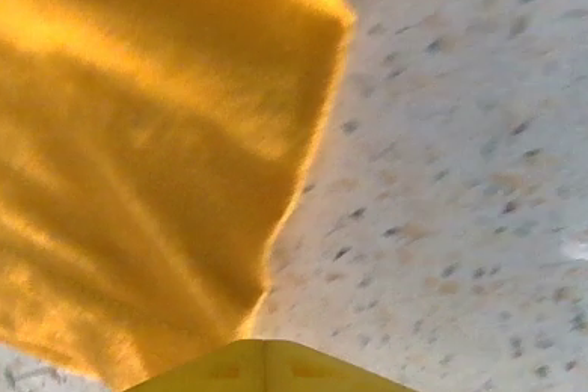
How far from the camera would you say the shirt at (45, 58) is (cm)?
Looks like 11.7 cm.
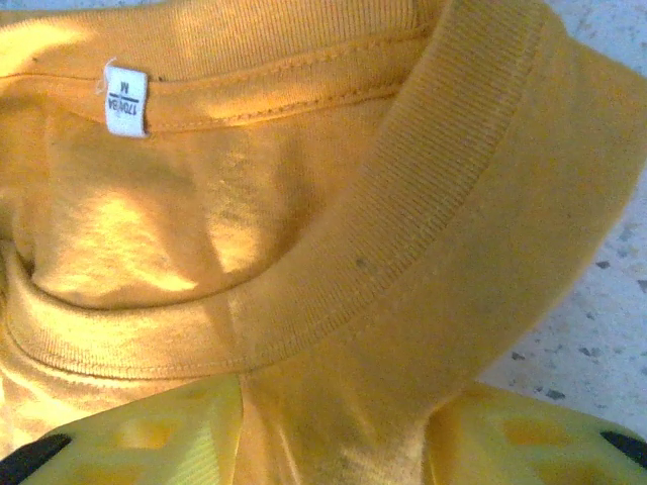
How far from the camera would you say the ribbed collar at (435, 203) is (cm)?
Looks like 7.6 cm.
